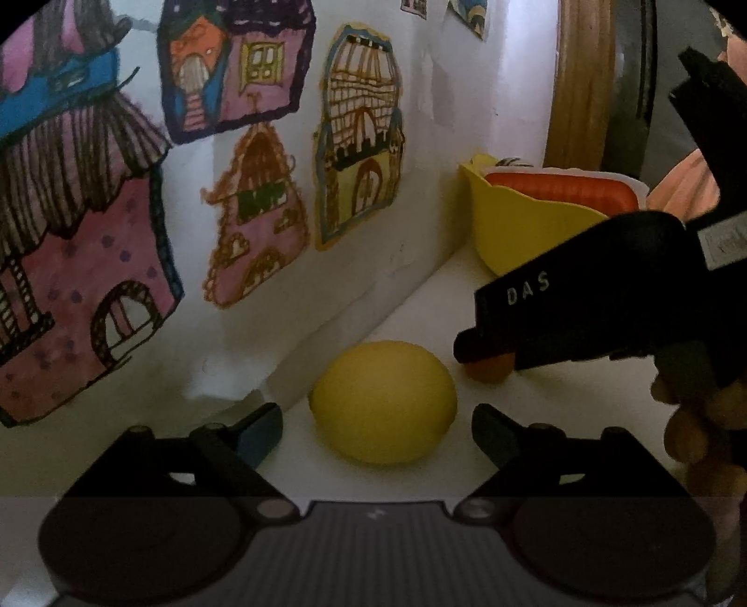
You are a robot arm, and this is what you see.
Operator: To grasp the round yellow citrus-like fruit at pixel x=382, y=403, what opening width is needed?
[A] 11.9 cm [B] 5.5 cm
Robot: [B] 5.5 cm
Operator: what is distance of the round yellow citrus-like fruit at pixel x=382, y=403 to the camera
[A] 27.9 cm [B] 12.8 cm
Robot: [B] 12.8 cm
